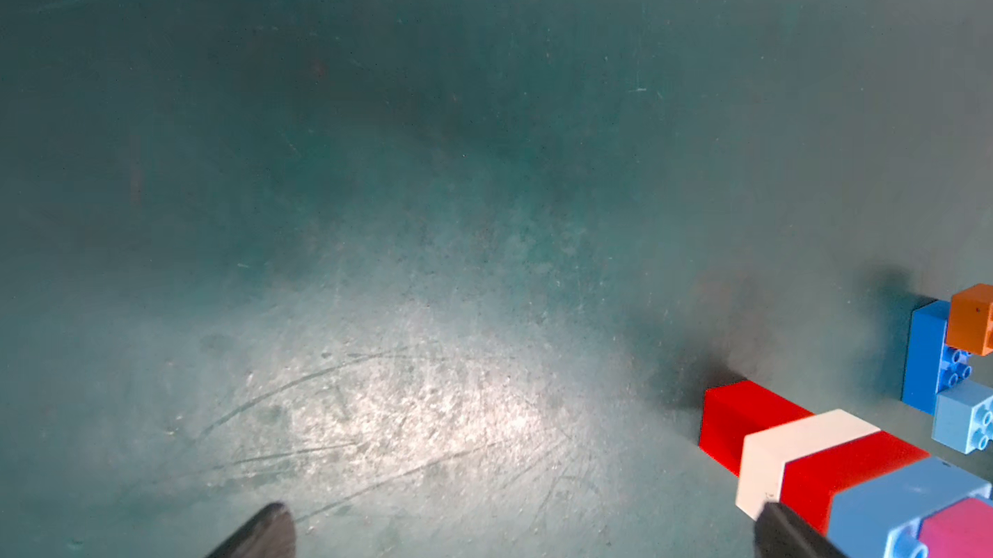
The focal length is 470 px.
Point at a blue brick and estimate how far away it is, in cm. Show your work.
Pixel: (968, 410)
Edge pixels: (962, 452), (975, 382)
Apparent size = sqrt((975 - 962)^2 + (452 - 382)^2) = 71 px
Real size ≈ 4.2 cm
Distance from the camera = focal length * real size / apparent size = 470 * 4.2 / 71 = 27.8 cm
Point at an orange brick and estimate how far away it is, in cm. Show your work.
Pixel: (987, 311)
Edge pixels: (979, 354), (992, 285)
Apparent size = sqrt((992 - 979)^2 + (354 - 285)^2) = 70 px
Real size ≈ 3.9 cm
Distance from the camera = focal length * real size / apparent size = 470 * 3.9 / 70 = 26.2 cm
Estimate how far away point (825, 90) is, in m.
0.227
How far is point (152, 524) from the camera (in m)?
0.145
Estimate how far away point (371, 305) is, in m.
0.159
